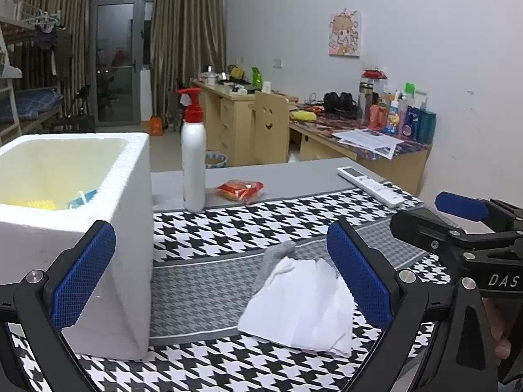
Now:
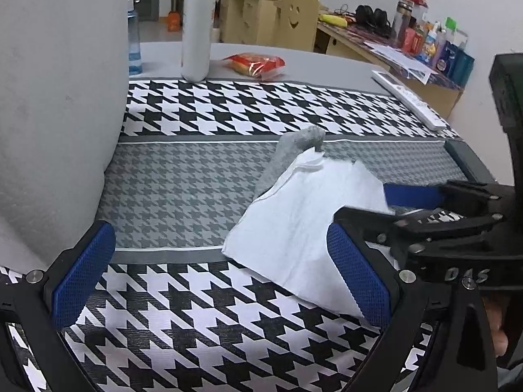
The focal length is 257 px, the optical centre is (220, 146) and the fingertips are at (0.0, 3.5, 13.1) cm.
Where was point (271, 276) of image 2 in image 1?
[270, 337]
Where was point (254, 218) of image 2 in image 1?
[253, 307]
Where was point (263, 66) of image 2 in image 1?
[246, 193]
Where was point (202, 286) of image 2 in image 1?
[228, 350]
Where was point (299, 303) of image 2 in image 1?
[290, 351]
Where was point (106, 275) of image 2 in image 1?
[167, 351]
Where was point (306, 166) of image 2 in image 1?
[282, 270]
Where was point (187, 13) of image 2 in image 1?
[186, 162]
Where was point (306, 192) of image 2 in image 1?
[284, 287]
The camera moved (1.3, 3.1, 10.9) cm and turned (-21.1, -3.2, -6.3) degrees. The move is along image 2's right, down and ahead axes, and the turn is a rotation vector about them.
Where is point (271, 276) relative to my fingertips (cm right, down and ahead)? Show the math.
In image 1: (270, 337)
Lens distortion: too large to triangulate
Depth: about 13.0 cm
Right of the camera: about 2.9 cm
Down from the camera: about 7.3 cm
From the fingertips = (right, down, depth) - fingertips = (2.9, 7.3, 13.0) - (0.0, 3.5, 13.1) = (2.9, 3.8, -0.1) cm
Between the fingers? no
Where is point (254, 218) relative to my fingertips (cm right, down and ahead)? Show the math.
In image 1: (253, 307)
Lens distortion: too large to triangulate
Depth: about 15.4 cm
Right of the camera = (x - centre x) * depth / focal length = (254 - 220) * 15.4 / 257 = 2.0 cm
Down from the camera = (y - centre y) * depth / focal length = (218 - 146) * 15.4 / 257 = 4.3 cm
From the fingertips = (right, down, depth) - fingertips = (2.0, 4.3, 15.4) - (0.0, 3.5, 13.1) = (2.0, 0.8, 2.3) cm
Between the fingers? no
